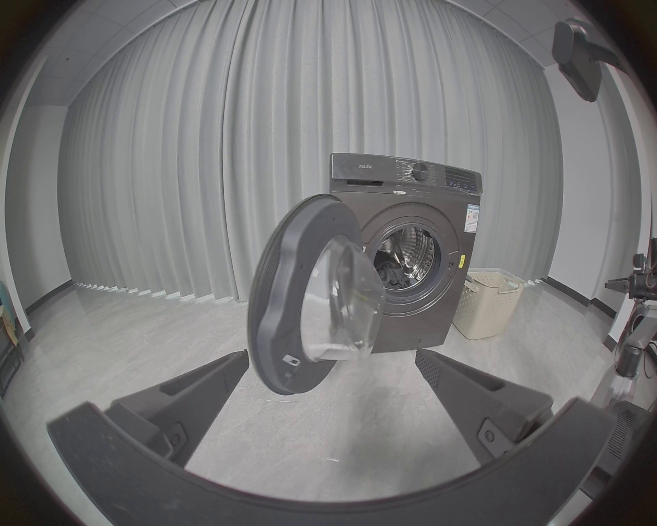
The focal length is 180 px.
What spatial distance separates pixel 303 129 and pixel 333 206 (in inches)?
36.85

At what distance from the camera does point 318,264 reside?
0.304 metres

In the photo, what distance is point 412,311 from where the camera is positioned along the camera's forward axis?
702mm

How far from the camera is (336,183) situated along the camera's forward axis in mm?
537

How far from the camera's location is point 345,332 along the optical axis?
0.984 ft

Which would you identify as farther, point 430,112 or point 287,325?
point 430,112

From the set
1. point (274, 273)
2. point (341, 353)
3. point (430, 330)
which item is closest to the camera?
point (274, 273)

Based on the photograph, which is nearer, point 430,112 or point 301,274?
point 301,274

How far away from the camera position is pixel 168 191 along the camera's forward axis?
94.5cm

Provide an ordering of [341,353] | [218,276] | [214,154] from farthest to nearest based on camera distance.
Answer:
[218,276] → [214,154] → [341,353]

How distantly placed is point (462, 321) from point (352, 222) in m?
0.947

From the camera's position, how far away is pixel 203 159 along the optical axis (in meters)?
0.898

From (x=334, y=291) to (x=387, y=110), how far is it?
45.76 inches

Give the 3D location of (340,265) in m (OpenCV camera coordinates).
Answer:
(0.024, 0.005, 0.333)

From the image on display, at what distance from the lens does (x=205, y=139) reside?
859 mm

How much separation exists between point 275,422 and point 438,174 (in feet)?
3.391

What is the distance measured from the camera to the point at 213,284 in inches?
46.08

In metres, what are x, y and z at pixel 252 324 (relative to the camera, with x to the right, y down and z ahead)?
(-0.099, 0.081, 0.218)

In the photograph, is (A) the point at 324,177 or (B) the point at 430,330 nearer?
(B) the point at 430,330

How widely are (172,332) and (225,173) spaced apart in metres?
1.040

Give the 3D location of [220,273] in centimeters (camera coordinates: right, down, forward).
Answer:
(-77.5, 7.5, 116.6)

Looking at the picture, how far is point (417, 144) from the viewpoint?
91.4cm

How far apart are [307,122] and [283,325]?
1150 mm
